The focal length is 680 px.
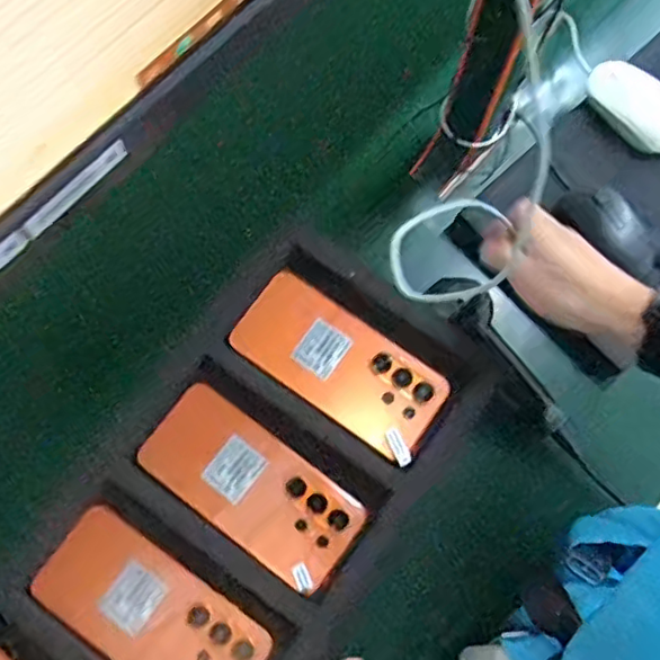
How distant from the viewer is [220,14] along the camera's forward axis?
21.8 cm

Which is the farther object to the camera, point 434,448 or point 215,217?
point 434,448

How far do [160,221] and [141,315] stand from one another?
0.242 feet

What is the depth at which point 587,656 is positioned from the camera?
1.177 ft

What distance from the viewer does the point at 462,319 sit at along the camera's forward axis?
0.610 meters

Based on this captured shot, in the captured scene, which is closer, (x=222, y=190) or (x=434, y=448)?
(x=222, y=190)

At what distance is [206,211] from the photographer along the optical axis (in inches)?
20.94

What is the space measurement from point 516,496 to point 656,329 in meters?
0.241

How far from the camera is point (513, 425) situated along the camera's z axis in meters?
0.621

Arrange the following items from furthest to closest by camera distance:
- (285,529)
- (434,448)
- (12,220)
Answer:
(434,448) → (285,529) → (12,220)

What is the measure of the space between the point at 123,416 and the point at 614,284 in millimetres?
372

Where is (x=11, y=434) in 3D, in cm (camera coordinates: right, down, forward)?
(-22.9, 7.5, 48.9)

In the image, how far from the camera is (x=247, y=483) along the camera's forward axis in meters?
0.516

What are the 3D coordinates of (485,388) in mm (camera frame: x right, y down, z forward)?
(142, 53, 618)

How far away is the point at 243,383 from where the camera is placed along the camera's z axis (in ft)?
1.742

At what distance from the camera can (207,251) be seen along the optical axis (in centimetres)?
53.3

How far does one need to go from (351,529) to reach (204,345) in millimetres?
180

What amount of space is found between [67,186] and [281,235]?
346 mm

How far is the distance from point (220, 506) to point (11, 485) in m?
0.149

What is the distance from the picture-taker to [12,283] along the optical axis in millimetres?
488

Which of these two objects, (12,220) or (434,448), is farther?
(434,448)

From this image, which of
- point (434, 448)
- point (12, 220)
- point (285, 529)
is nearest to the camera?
point (12, 220)

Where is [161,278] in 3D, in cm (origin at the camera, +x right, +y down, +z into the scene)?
(-12.9, -3.9, 52.2)
